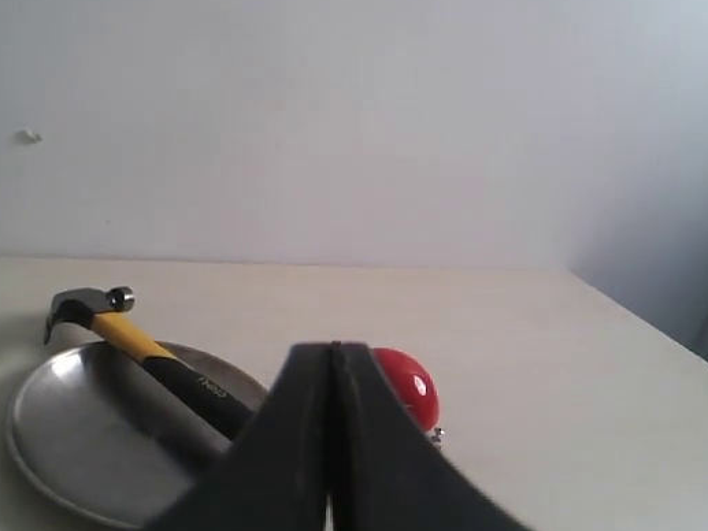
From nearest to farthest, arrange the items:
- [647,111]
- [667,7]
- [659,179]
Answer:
[667,7] < [647,111] < [659,179]

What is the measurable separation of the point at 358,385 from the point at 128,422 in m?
0.45

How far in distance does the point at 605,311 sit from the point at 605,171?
8.64 inches

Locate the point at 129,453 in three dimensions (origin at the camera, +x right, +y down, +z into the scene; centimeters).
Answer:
(-15.6, 13.0, 47.7)

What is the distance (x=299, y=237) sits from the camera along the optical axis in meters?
0.83

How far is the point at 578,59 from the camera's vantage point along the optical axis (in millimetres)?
917

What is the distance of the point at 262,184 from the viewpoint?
76.1 cm

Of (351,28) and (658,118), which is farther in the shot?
(658,118)

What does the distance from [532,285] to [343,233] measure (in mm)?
368

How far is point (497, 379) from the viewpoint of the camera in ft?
2.49

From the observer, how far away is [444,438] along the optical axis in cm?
62.7

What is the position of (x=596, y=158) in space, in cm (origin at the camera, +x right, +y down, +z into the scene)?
(37.3, -16.7, 105.2)

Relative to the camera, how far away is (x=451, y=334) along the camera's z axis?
2.698ft

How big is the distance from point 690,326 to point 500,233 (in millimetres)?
736

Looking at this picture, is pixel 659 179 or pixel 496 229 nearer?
pixel 496 229

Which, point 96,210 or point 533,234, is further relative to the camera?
point 533,234

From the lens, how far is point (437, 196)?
36.18 inches

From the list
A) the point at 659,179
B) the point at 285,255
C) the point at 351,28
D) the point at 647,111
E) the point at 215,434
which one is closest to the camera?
the point at 215,434

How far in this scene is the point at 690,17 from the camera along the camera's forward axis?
0.99 metres

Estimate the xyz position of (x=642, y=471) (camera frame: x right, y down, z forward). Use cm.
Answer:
(27.9, 19.8, 68.9)

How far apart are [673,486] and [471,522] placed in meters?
0.70

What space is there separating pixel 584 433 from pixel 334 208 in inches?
14.61

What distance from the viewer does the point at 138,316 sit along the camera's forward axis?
633 millimetres
